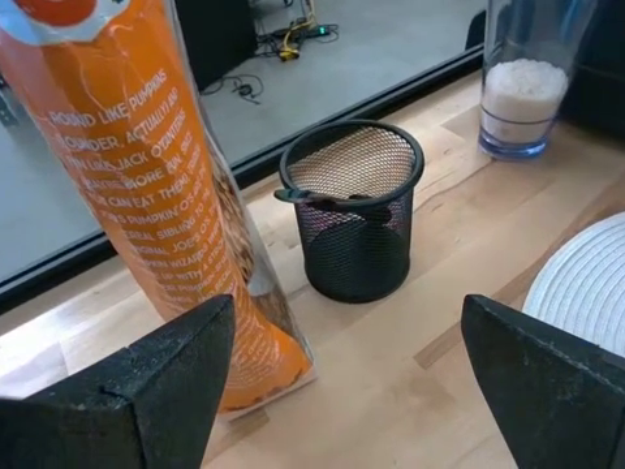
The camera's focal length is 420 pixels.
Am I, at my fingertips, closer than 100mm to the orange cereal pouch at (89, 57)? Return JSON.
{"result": true}
